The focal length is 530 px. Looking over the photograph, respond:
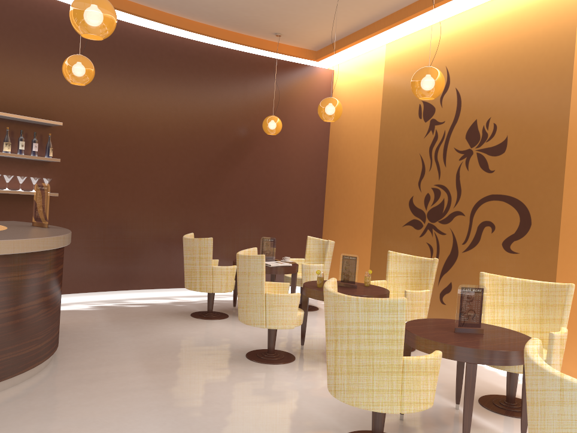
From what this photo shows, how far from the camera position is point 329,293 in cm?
316

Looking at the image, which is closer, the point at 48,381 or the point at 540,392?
the point at 540,392

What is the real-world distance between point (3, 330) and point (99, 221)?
356 centimetres

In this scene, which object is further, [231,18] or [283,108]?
[283,108]

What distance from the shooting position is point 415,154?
691cm

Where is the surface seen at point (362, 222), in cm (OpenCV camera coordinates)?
(111, 9, 798)

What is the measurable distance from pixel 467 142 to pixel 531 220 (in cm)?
128

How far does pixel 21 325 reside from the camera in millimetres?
3918

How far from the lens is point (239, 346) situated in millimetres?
5400

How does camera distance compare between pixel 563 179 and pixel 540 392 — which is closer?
pixel 540 392

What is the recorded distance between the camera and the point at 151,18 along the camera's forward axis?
7.24 meters

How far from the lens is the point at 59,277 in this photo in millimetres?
4515

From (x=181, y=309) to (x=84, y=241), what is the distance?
5.24ft

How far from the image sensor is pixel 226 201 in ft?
27.2

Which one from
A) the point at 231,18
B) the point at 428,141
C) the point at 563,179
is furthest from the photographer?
the point at 231,18

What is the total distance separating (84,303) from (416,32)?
5621 millimetres

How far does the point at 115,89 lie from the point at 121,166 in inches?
41.1

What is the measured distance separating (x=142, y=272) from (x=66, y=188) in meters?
1.58

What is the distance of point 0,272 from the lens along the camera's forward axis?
370 centimetres

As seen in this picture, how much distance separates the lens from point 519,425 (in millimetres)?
3822

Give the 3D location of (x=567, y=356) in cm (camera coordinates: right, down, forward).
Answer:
(251, 126, 475)

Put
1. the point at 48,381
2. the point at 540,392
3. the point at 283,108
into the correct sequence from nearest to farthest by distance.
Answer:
the point at 540,392 < the point at 48,381 < the point at 283,108

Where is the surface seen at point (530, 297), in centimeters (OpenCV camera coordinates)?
(203, 68, 443)
